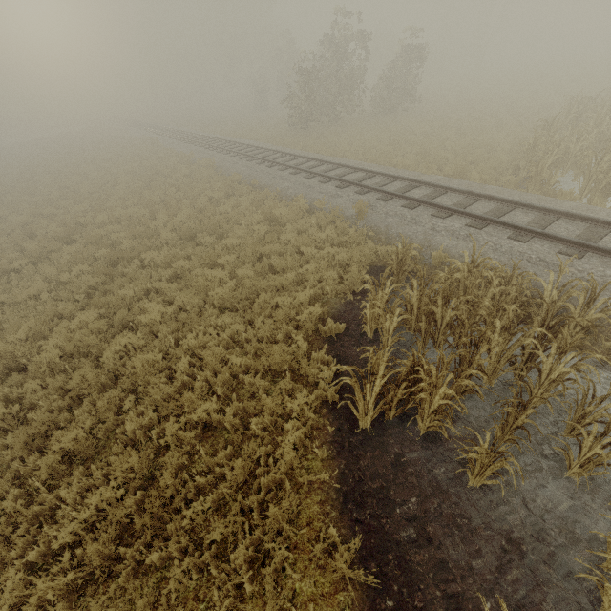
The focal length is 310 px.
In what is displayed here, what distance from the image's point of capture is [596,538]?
157 inches

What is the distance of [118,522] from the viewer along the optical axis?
14.8 feet

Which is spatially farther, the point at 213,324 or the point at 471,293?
the point at 213,324

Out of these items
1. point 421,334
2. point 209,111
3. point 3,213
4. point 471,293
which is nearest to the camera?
point 471,293

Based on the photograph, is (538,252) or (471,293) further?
(538,252)

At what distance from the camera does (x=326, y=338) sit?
23.9 feet

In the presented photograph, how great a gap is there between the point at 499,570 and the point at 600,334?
14.3 ft

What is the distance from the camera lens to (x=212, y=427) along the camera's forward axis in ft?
19.1

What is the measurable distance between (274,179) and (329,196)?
173 inches

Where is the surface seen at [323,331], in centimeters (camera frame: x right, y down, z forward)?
(42, 62, 724)

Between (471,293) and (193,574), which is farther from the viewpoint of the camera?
(471,293)

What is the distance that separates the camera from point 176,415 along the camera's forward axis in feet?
20.1

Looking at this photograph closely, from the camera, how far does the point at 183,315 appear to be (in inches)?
321

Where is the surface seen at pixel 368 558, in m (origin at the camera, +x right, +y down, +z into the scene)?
(0.83, 3.35, 4.06)

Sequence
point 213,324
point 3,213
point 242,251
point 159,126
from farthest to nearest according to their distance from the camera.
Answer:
1. point 159,126
2. point 3,213
3. point 242,251
4. point 213,324

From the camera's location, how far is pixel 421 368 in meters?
4.96

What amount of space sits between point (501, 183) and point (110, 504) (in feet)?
50.9

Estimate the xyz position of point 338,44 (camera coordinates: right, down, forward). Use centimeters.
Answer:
(250, -1979, 2316)

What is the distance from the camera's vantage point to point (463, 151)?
15.7m

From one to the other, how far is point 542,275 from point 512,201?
3.74 meters

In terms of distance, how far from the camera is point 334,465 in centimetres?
502

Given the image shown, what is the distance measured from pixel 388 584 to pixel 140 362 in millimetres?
5662
